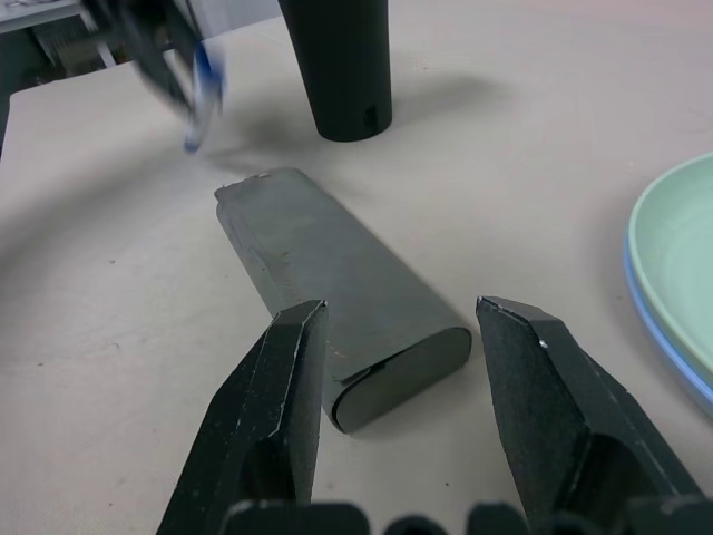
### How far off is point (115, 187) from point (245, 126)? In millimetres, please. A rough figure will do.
approx 113 mm

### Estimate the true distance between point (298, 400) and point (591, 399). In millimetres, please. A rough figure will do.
Estimated: 44 mm.

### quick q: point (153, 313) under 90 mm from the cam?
no

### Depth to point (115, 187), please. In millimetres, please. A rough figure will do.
It's roughly 329 mm from the lens.

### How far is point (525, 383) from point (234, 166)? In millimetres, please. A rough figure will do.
It comes to 284 mm.

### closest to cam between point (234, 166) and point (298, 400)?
Point (298, 400) is closer to the camera.

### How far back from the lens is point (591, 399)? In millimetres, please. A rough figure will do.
Roughly 65 mm from the viewpoint.

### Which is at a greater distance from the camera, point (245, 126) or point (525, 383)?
Point (245, 126) is the more distant one.

